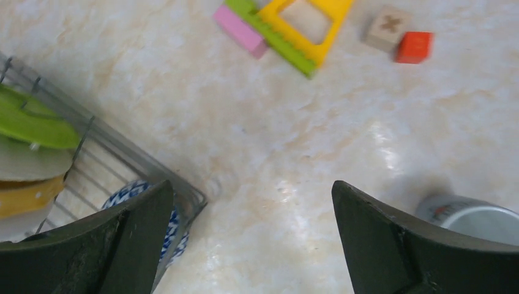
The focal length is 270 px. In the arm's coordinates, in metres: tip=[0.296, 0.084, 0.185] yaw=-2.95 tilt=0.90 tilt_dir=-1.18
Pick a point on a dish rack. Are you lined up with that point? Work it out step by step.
Dish rack: at (112, 162)
Spot straight below the gripper: (291, 167)
Offset right in the picture ≈ -0.251 m
Offset up in the picture ≈ 0.003 m
Picture right, in the arm's axes = (cos(yaw), sin(yaw)) = (cos(-2.95), sin(-2.95)) = (-0.982, -0.190)
Picture up, in the arm's axes = (-sin(yaw), cos(yaw)) = (0.190, -0.982)
Move = offset right · picture right + offset up · picture up = -0.251 · (-0.982, -0.190) + 0.003 · (0.190, -0.982) = (0.247, 0.045) m
Goal = tip + move = (0.296, 0.084) + (0.247, 0.045) = (0.543, 0.129) m
Distance to move = √(0.247² + 0.045²) = 0.251 m
Lined up (within 0.02 m)? 0.251 ≥ 0.02, so no
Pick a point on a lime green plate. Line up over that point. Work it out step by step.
Lime green plate: at (31, 124)
Spot straight below the gripper: (291, 167)
Offset right in the picture ≈ -0.274 m
Offset up in the picture ≈ 0.049 m
Picture right, in the arm's axes = (cos(yaw), sin(yaw)) = (cos(-2.95), sin(-2.95)) = (-0.982, -0.190)
Picture up, in the arm's axes = (-sin(yaw), cos(yaw)) = (0.190, -0.982)
Move = offset right · picture right + offset up · picture up = -0.274 · (-0.982, -0.190) + 0.049 · (0.190, -0.982) = (0.278, 0.004) m
Goal = tip + move = (0.296, 0.084) + (0.278, 0.004) = (0.574, 0.088) m
Distance to move = √(0.278² + 0.004²) = 0.278 m
Lined up already (within 0.02 m)? 0.278 ≥ 0.02, so no
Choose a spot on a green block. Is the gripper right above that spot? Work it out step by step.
Green block: at (243, 12)
Spot straight below the gripper: (291, 167)
Offset right in the picture ≈ -0.046 m
Offset up in the picture ≈ 0.170 m
Picture right, in the arm's axes = (cos(yaw), sin(yaw)) = (cos(-2.95), sin(-2.95)) = (-0.982, -0.190)
Picture up, in the arm's axes = (-sin(yaw), cos(yaw)) = (0.190, -0.982)
Move = offset right · picture right + offset up · picture up = -0.046 · (-0.982, -0.190) + 0.170 · (0.190, -0.982) = (0.077, -0.158) m
Goal = tip + move = (0.296, 0.084) + (0.077, -0.158) = (0.373, -0.074) m
Distance to move = √(0.077² + (-0.158)²) = 0.176 m
Lined up (within 0.02 m)? 0.176 ≥ 0.02, so no
